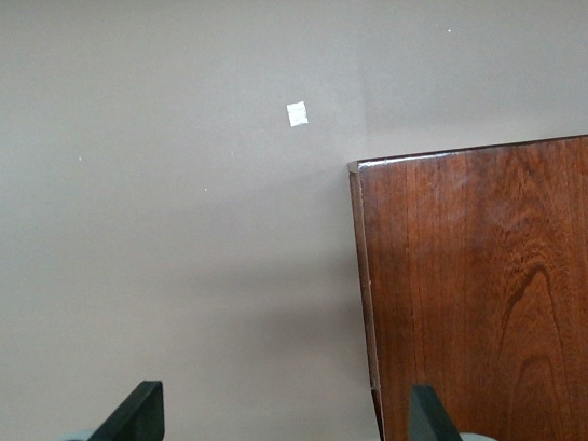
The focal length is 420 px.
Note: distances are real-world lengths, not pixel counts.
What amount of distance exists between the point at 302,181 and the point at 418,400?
46.3 centimetres

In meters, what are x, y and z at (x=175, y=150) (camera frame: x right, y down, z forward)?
(-0.163, -0.096, 0.589)

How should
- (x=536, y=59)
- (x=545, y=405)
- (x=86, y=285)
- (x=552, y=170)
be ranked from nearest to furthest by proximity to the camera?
1. (x=552, y=170)
2. (x=545, y=405)
3. (x=536, y=59)
4. (x=86, y=285)

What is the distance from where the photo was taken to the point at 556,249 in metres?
0.367

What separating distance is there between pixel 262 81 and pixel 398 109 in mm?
186

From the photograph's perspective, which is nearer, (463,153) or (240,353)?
(463,153)

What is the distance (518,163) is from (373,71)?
26.3cm

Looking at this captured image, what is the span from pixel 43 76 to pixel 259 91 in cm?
29.6

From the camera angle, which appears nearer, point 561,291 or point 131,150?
point 561,291

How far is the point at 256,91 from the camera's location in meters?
0.571

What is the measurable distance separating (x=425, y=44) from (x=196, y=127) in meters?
0.325

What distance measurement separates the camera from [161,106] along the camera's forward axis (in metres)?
0.583

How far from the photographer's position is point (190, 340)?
24.42 inches

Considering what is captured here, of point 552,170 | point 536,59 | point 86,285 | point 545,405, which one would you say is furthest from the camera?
point 86,285

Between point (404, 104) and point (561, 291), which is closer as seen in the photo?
point (561, 291)

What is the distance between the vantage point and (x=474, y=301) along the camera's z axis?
0.378 meters

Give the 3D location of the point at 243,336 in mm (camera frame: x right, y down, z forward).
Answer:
(-74, 172, 614)

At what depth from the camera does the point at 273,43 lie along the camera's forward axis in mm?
562

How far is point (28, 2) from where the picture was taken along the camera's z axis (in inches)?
22.84

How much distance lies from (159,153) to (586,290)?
53.2cm

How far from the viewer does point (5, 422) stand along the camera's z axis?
2.151ft

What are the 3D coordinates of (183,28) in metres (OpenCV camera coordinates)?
(-0.145, -0.255, 0.569)

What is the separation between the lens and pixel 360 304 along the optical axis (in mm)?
596
